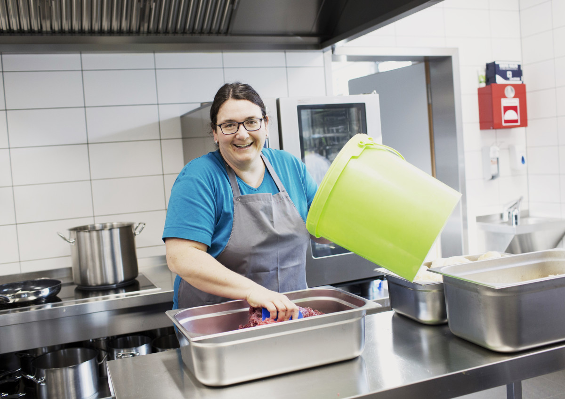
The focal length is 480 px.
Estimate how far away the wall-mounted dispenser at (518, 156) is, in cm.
333.5
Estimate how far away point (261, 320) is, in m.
1.08
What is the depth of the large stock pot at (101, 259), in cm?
208.2
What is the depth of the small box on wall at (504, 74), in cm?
322.3
